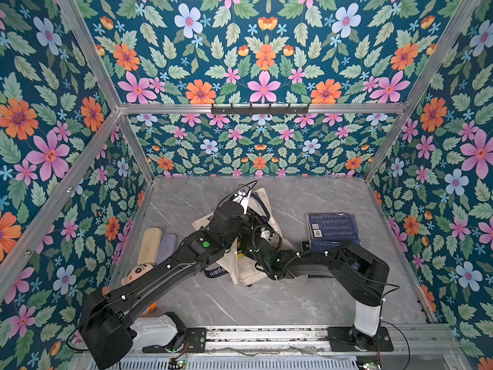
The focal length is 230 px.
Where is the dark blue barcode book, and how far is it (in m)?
(336, 226), 0.972 m
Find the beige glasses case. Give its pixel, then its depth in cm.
(151, 240), 95.4 cm
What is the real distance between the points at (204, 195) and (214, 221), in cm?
63.0
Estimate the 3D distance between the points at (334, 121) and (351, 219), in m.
0.440
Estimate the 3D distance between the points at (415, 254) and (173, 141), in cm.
116.9
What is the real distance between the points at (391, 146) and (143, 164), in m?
1.216
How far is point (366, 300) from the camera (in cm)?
49.1
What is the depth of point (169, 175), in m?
1.259
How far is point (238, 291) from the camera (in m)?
0.857
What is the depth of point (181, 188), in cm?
118.9
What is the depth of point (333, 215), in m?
1.011
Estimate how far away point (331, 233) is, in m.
0.950
